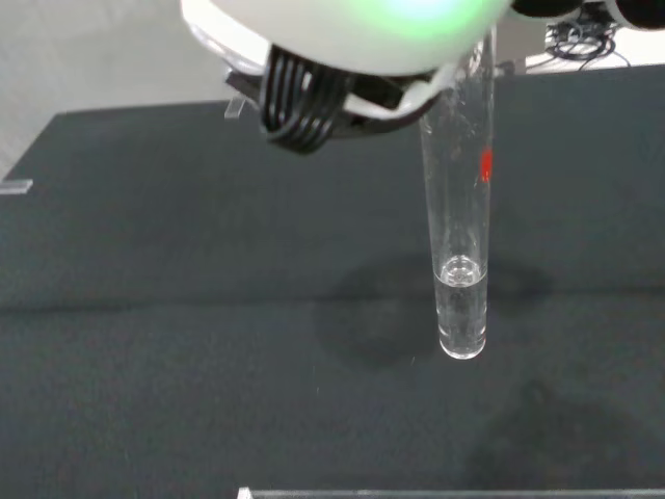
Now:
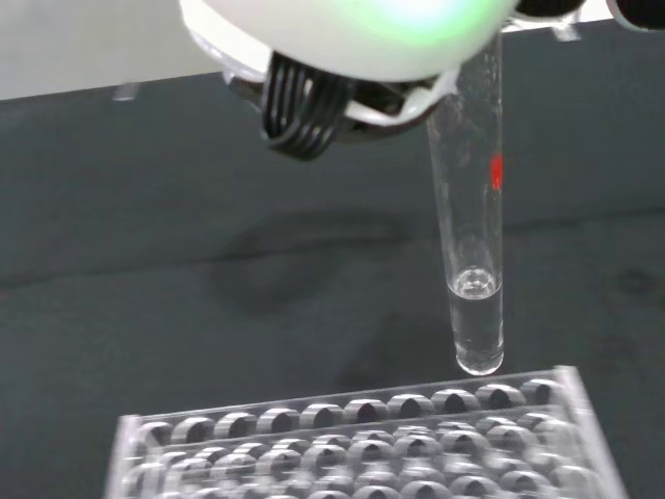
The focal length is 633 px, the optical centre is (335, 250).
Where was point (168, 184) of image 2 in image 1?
[273, 210]
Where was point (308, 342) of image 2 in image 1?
[423, 408]
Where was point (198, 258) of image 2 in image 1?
[302, 295]
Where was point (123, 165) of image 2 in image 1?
[226, 186]
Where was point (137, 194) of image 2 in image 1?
[240, 218]
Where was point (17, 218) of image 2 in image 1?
[116, 232]
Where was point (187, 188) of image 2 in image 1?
[292, 216]
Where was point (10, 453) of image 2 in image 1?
out of view
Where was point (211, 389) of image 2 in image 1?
[313, 450]
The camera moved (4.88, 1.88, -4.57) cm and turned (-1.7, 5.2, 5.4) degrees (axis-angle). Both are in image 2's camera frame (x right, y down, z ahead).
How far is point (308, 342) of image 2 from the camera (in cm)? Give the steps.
In image 1: (423, 408)
Lens distortion: small
Without the rotation = (423, 408) rotated by (1.7, -5.2, -5.4) degrees = (378, 381)
Disparity in x = 378 - 308 = 70 px
Pixels from centre = 378 - 335 = 43 px
Depth = (focal length · move right - pixels from centre · move ahead) / disparity = (633 · 4.88 - 43 · (-4.57)) / 70 = (3089.04 - (-196.51)) / 70 = 3285.55 / 70 = 46.9 cm
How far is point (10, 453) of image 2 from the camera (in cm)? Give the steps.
In image 1: out of view, so can't triangulate
Depth ≈ 43.7 cm
